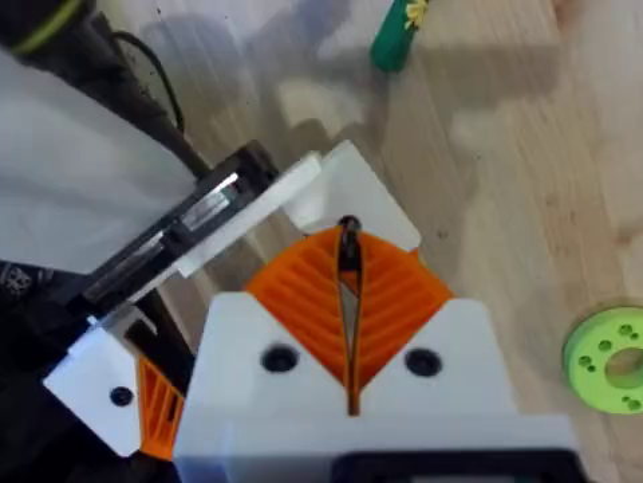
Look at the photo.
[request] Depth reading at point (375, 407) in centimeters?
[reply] 10.2 centimeters
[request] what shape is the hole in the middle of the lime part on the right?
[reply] round
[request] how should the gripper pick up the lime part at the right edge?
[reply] Open the fingers and close them gently across its outer rim, keeping it level.
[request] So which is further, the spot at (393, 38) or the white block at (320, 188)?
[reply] the spot at (393, 38)
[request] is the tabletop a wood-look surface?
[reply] yes, light wood grain
